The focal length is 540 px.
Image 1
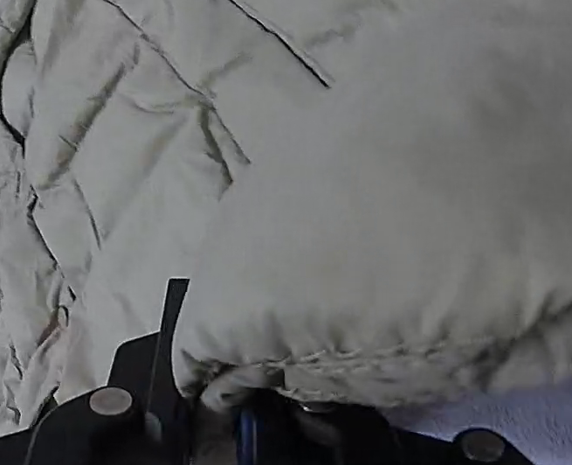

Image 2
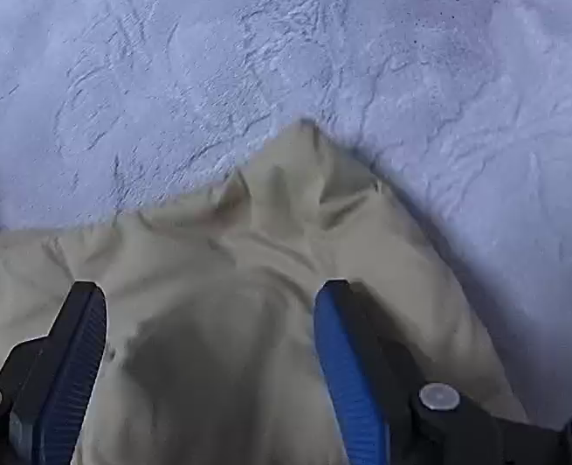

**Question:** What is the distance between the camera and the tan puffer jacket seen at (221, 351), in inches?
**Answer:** 5.5

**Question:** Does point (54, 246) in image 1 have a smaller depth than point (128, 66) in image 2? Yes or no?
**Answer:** No.

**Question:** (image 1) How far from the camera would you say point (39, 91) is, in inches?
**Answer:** 10.9

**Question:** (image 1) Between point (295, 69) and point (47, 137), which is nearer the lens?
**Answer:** point (295, 69)

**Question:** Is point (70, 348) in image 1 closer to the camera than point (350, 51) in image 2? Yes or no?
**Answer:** No.

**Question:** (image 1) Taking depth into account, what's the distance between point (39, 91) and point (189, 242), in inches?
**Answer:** 6.3

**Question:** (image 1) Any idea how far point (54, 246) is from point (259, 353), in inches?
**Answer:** 9.0

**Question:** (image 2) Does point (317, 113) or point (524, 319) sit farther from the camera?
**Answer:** point (317, 113)

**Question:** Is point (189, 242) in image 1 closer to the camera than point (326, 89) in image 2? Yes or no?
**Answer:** No.

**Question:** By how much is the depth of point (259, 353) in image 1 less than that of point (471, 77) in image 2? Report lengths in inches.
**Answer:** 2.5

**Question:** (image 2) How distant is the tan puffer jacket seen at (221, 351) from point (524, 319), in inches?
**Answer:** 3.2

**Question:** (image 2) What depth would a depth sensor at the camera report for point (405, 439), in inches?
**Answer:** 3.0

